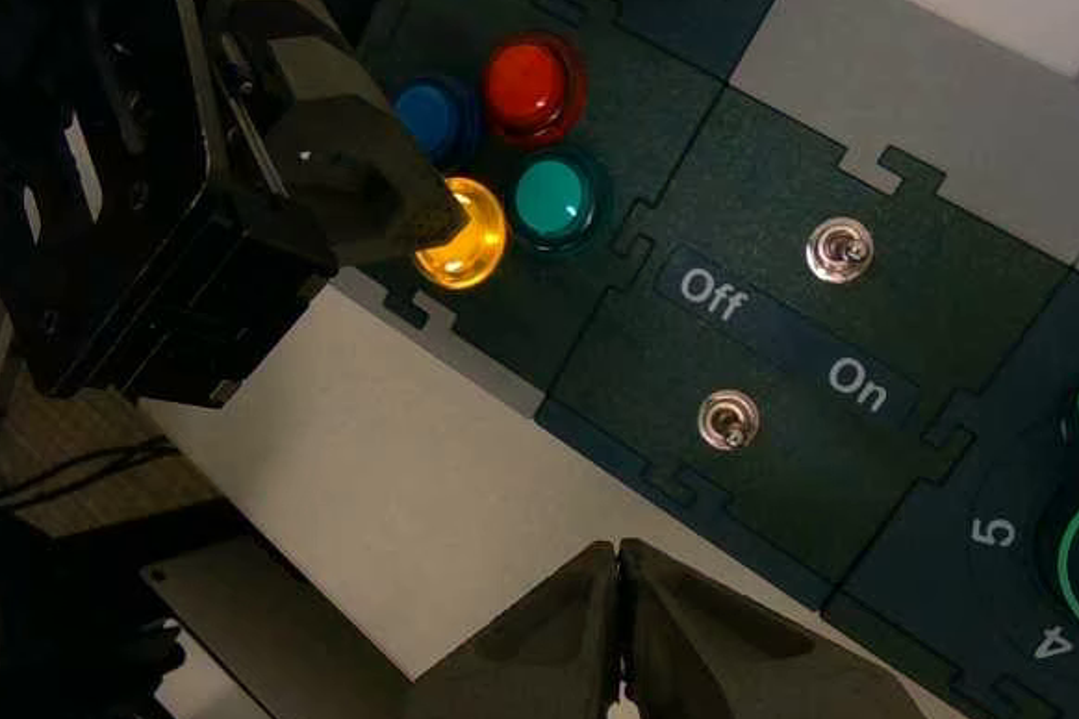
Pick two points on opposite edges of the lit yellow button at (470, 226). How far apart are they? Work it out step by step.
Actual size ≈ 3.2 cm
Opposite edges: (445, 289), (486, 188)
Size in pixels = √((486 − 445)² + (289 − 188)²) = 109 px
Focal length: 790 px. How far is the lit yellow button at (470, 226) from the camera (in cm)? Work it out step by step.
Depth = focal length × actual size ÷ size in pixels = 790 × 3.2 ÷ 109 = 23.2 cm
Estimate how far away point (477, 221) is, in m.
0.231
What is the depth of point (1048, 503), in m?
0.196
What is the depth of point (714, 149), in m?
0.213
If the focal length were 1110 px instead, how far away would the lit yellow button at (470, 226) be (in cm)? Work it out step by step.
Depth = focal length × actual size ÷ size in pixels = 1110 × 3.2 ÷ 109 = 32.6 cm
